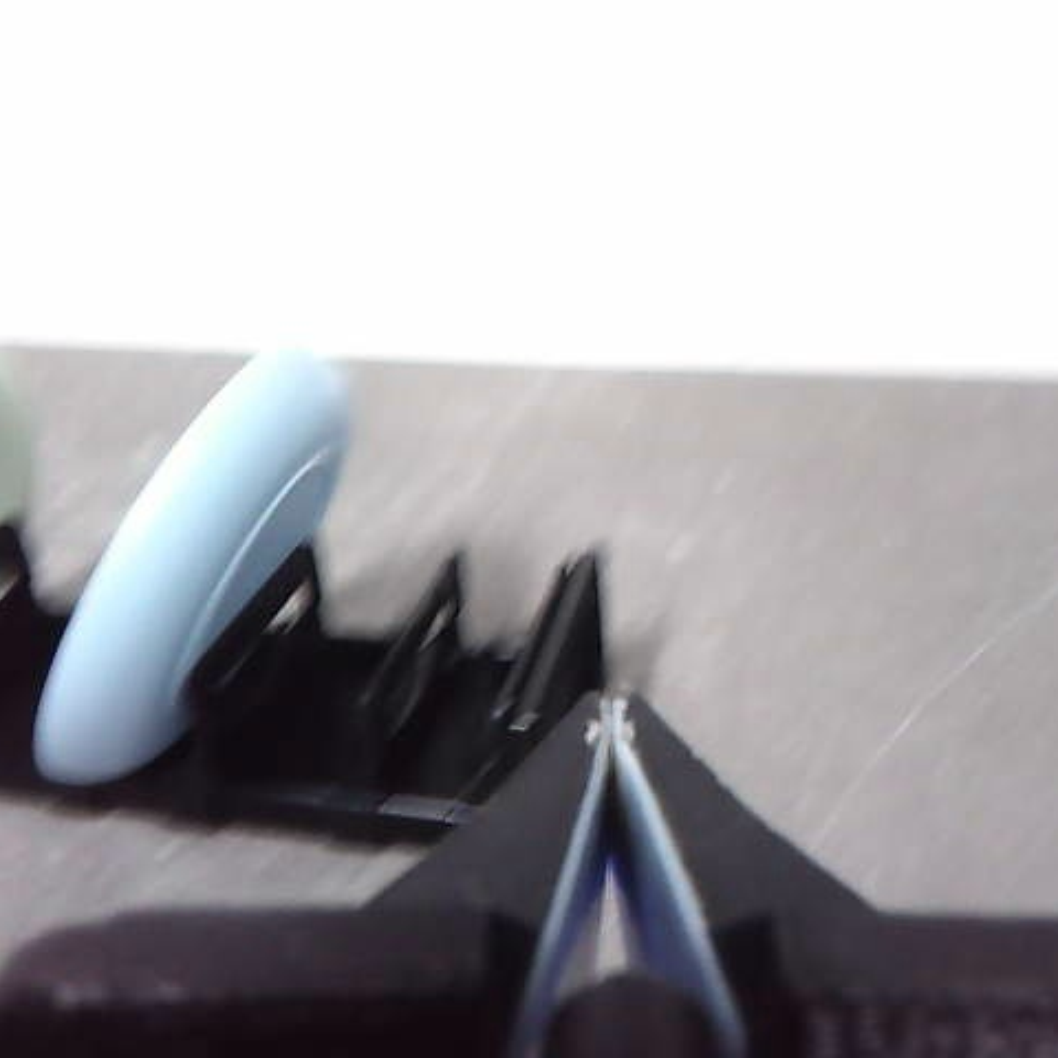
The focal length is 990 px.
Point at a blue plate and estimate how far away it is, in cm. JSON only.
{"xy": [188, 563], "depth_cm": 33.4}
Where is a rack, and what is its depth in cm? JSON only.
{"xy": [439, 704], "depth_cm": 46.6}
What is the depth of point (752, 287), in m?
0.782
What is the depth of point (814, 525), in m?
0.594
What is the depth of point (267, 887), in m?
0.393
